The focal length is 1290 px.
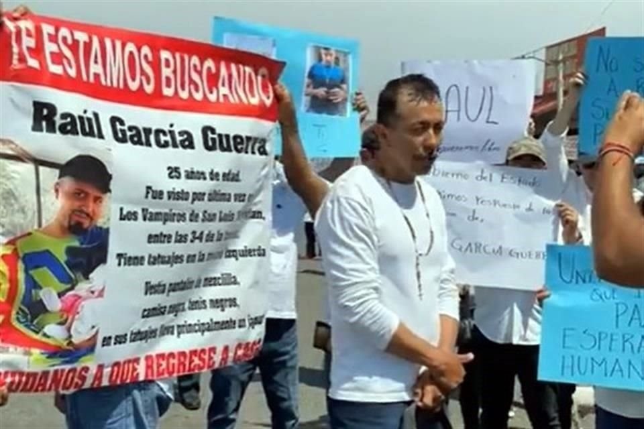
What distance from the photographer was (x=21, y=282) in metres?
3.15

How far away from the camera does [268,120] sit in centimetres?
389

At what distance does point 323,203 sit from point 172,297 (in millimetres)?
527

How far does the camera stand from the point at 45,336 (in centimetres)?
322

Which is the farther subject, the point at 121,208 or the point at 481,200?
the point at 481,200

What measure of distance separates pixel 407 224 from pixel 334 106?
1.83 m

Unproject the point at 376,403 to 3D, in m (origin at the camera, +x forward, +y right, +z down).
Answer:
(3.64, 0.15, 0.53)

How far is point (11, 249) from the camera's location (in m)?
3.12

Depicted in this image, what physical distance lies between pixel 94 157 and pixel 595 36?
276 centimetres

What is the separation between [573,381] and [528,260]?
116 centimetres

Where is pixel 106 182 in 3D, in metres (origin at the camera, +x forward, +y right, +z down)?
(3.33, -0.55, -0.08)

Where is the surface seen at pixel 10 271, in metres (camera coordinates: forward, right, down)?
(3.13, -0.76, 0.14)

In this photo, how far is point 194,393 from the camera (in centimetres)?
788

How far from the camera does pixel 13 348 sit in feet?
10.4

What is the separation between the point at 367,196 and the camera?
144 inches

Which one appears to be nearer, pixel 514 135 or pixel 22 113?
pixel 22 113

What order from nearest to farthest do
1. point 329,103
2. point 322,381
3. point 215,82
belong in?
point 215,82
point 329,103
point 322,381

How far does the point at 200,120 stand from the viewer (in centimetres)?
362

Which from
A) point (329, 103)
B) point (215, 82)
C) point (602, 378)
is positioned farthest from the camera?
point (329, 103)

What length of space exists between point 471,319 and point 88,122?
3769mm

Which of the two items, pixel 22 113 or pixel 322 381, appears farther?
pixel 322 381

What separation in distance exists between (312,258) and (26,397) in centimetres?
1436

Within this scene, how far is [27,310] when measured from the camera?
10.4 ft
